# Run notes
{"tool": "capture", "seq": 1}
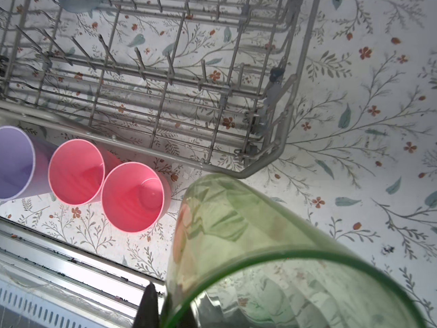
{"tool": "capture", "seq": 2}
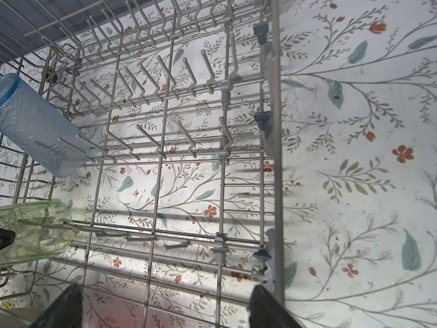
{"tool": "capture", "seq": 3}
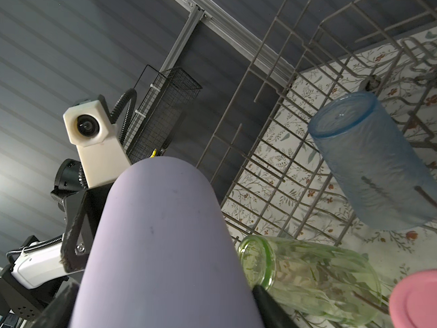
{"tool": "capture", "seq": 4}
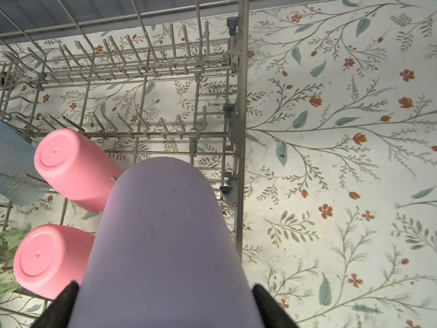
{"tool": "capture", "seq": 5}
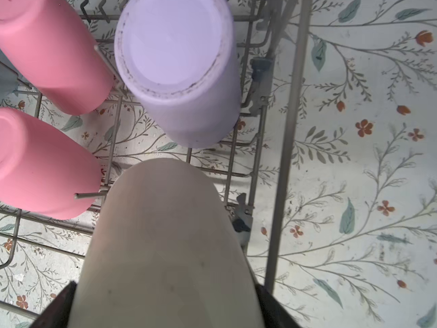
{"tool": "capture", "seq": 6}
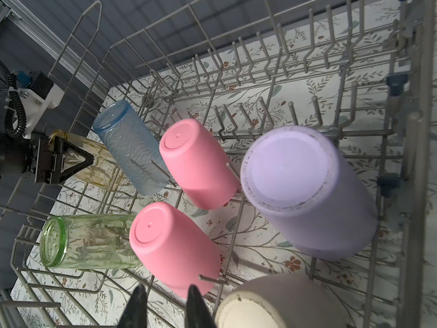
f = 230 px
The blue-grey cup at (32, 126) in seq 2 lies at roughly 25 centimetres from the camera.
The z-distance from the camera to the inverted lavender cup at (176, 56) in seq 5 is 11 centimetres.
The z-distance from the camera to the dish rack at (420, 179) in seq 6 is 15 centimetres.
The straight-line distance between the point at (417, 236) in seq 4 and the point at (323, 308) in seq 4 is 13 centimetres.
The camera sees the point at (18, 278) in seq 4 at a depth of 18 centimetres.
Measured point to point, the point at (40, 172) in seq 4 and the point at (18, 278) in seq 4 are 10 centimetres apart.
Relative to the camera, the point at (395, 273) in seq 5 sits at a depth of 27 centimetres.
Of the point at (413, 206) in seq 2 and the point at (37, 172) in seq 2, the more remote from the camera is the point at (37, 172) in seq 2.
